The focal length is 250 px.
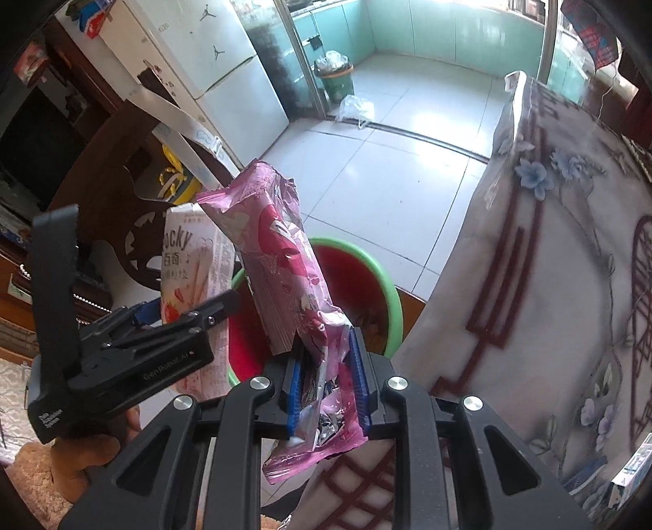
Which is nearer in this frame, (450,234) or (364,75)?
(450,234)

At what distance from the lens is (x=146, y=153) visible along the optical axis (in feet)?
5.558

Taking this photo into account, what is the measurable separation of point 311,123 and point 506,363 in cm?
174.5

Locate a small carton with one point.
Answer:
[631, 473]

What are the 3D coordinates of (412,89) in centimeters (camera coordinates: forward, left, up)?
(141.9, -64.5, 138.6)

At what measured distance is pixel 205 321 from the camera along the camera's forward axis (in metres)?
0.142

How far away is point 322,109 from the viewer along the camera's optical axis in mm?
1417

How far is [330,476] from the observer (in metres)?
0.167

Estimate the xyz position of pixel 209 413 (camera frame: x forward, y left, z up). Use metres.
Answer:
(0.067, 0.038, -0.045)

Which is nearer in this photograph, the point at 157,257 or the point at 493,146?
the point at 493,146

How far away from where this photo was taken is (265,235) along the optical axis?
0.101 metres

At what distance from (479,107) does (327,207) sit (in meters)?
1.357

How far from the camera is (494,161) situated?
25.2cm

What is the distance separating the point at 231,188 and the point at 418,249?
3.190 ft

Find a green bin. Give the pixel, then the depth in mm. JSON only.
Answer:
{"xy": [335, 79], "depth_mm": 1316}

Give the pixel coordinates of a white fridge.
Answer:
[220, 69]

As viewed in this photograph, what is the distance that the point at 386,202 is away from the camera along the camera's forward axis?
1.106 metres

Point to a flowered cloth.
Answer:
[550, 265]

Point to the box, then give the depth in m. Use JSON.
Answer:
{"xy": [191, 265], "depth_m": 0.166}

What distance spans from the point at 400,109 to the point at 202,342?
1.766 meters

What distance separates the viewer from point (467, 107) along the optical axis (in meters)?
1.235

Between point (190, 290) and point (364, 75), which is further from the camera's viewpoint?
point (364, 75)

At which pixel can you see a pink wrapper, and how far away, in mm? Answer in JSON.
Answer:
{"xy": [285, 261], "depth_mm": 98}
